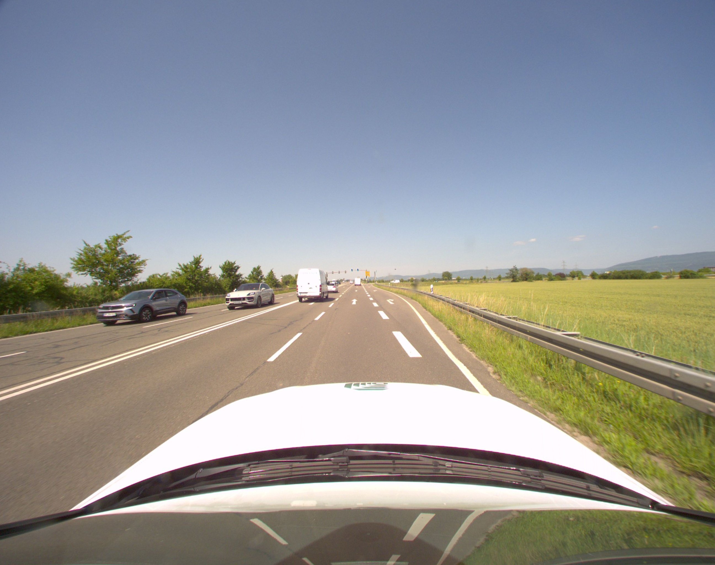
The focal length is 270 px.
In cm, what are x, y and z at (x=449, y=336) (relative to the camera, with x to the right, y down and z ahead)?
(236, 151, 727)

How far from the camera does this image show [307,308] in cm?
1610

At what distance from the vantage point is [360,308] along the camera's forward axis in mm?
15580

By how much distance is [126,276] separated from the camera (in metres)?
21.5

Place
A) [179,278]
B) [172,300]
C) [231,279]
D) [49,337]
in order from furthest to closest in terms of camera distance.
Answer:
[231,279], [179,278], [172,300], [49,337]

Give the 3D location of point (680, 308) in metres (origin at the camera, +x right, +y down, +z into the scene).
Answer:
(21.26, 1.79, 17.89)

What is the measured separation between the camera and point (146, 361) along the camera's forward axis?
530 cm

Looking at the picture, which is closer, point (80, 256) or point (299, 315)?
point (299, 315)

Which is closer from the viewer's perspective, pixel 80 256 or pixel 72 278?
pixel 72 278

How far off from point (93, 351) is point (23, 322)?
8.51 m

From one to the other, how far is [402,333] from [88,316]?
15383 millimetres

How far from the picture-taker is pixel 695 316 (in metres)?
14.4

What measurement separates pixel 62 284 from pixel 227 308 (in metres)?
8.34

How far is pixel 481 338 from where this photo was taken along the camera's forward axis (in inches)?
232

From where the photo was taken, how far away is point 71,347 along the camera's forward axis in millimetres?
7095

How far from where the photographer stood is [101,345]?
709 cm

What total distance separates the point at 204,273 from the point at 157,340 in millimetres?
26895

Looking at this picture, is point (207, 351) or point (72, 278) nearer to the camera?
point (207, 351)

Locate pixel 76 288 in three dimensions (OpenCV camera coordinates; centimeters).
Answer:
(-1932, 54, 1808)

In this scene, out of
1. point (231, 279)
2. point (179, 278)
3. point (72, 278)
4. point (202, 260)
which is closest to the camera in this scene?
point (72, 278)

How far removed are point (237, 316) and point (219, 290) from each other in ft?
88.4

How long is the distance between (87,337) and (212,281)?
1123 inches

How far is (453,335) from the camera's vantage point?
7.54 meters
